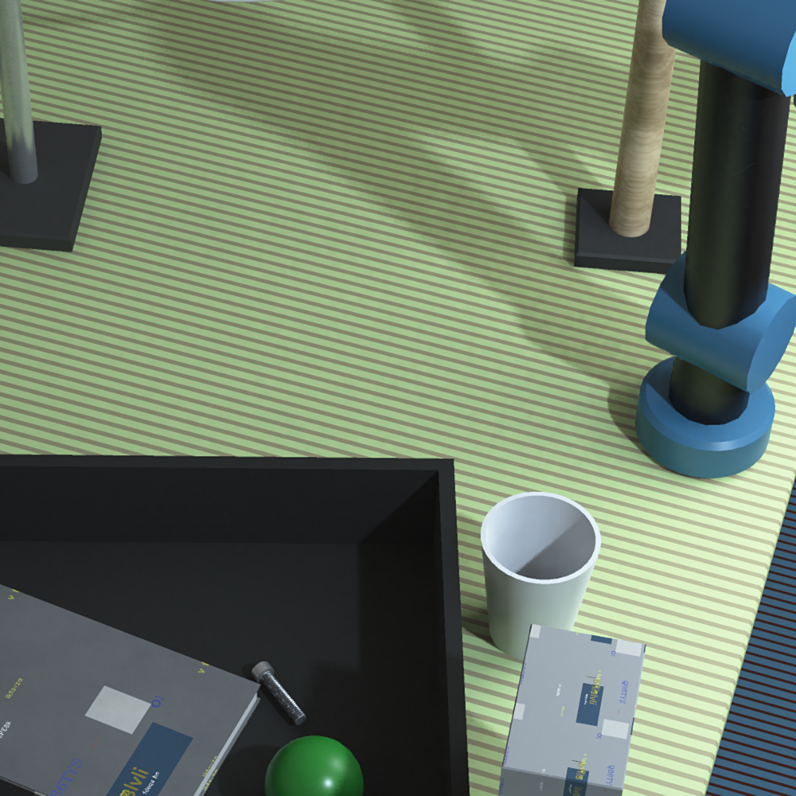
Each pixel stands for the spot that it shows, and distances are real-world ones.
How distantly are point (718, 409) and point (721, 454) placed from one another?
0.030m

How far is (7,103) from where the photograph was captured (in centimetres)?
166.3

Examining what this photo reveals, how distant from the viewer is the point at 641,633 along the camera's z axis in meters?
1.467

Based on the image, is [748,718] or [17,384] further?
[748,718]

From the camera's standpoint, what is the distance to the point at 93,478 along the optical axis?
1455 mm

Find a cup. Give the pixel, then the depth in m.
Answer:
[536,552], 1.455 m

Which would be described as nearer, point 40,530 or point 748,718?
point 40,530

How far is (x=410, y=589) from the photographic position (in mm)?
1481

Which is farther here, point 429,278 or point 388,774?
point 429,278

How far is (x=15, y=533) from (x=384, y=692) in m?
0.261

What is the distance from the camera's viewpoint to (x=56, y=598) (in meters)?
1.466

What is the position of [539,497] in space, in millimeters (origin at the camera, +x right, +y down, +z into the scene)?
(86, 61, 1426)

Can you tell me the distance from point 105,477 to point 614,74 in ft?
2.015

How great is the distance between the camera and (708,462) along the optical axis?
154.3 cm

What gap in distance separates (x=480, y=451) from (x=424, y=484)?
112 mm

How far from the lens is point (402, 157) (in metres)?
1.775

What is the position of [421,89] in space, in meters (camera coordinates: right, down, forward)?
(0.018, -0.241, 1.832)

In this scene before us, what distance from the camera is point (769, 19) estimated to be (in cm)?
125.4
